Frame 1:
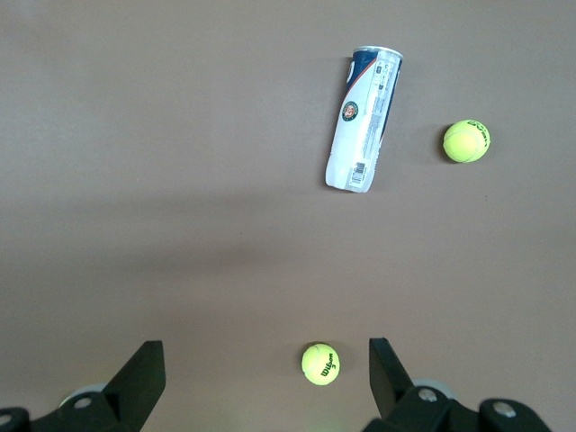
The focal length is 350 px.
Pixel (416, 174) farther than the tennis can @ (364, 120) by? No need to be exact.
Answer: 8 cm
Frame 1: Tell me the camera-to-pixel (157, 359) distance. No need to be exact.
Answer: 14 cm
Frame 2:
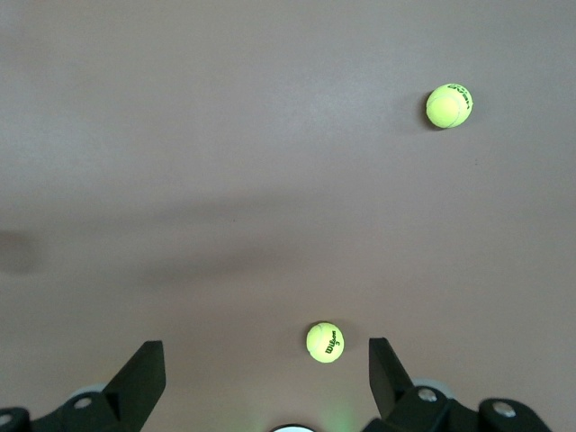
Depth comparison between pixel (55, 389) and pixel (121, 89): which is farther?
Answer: pixel (55, 389)
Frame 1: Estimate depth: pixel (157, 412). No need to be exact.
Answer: 68 cm
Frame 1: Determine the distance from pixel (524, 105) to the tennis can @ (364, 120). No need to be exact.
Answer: 29 cm
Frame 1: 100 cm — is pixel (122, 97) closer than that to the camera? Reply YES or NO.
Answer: YES
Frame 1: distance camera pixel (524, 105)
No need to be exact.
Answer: 58 cm
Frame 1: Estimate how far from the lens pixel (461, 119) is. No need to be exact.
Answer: 58 cm
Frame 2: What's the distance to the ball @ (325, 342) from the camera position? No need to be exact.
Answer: 61 cm
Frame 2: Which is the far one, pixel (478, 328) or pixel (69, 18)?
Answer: pixel (478, 328)
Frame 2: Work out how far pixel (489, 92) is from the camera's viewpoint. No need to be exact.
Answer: 58 cm
